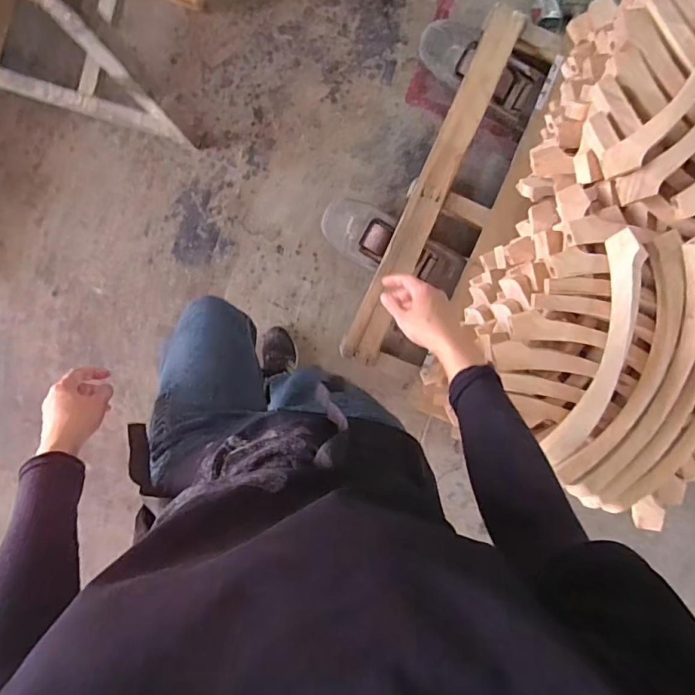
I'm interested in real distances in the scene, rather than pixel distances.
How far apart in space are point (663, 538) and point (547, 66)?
1539mm

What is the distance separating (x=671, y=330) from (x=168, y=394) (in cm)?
84.3

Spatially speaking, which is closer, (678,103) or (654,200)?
(678,103)

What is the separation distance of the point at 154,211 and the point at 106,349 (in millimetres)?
403

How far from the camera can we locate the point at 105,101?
1.135m

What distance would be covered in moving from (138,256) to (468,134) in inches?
36.73

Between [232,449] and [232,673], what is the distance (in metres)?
0.263

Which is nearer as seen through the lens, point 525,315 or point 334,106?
point 525,315

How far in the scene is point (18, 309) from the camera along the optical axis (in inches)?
50.36

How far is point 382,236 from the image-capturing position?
127.3 cm

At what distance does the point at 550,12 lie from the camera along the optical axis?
3.973 ft

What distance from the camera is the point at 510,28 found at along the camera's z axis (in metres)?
1.129

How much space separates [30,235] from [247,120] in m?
0.653

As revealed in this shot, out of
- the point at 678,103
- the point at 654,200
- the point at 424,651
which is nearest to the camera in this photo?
the point at 424,651

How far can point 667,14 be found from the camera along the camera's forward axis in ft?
2.560

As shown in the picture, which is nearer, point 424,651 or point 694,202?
point 424,651

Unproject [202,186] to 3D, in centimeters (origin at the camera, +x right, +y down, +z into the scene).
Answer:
(-39.4, -44.0, 127.3)

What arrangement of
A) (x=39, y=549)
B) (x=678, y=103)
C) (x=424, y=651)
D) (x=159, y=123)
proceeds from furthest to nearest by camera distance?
(x=159, y=123)
(x=678, y=103)
(x=39, y=549)
(x=424, y=651)

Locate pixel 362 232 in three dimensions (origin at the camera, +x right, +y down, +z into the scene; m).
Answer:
(0.039, -0.309, 1.258)

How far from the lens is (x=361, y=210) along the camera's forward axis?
1236mm

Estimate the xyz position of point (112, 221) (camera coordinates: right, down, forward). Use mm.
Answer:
(-636, -343, 1272)

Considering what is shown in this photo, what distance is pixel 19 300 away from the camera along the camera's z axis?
1.278 metres

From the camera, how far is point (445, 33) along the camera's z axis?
1169 mm
